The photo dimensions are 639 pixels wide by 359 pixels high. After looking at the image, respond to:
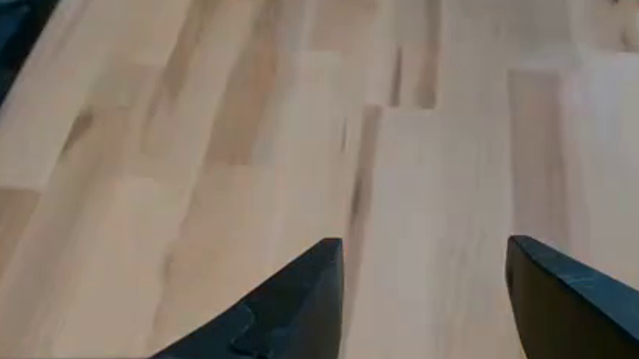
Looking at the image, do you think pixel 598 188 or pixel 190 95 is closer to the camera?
pixel 598 188

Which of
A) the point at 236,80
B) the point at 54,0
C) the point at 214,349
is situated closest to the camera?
the point at 214,349

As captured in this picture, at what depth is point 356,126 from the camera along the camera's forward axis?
0.295 m

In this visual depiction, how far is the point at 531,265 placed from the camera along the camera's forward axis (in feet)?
0.282

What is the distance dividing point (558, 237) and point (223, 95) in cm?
21.5

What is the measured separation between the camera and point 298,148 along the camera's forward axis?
0.962 ft

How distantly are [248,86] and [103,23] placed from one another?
124mm

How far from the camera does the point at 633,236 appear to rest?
241mm

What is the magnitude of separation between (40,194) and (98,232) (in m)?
0.047

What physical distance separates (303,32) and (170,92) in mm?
94

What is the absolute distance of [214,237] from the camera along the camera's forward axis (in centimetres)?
27.4

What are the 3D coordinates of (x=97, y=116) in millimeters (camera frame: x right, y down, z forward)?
(-136, -39, 323)

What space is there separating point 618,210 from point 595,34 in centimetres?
12.7

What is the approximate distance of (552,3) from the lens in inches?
12.63

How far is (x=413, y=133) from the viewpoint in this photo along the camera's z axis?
0.942 ft

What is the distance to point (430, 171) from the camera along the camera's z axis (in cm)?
27.4

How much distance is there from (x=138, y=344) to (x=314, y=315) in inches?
8.04

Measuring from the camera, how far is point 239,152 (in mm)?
297

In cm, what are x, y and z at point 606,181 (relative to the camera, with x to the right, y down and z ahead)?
(15.9, 0.1, 25.7)

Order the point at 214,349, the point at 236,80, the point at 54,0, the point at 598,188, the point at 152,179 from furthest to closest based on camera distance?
the point at 54,0 > the point at 236,80 > the point at 152,179 > the point at 598,188 > the point at 214,349

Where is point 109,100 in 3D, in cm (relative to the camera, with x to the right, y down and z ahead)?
(-13.1, -5.0, 32.9)

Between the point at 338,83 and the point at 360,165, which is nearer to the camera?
the point at 360,165

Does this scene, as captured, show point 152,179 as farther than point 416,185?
Yes
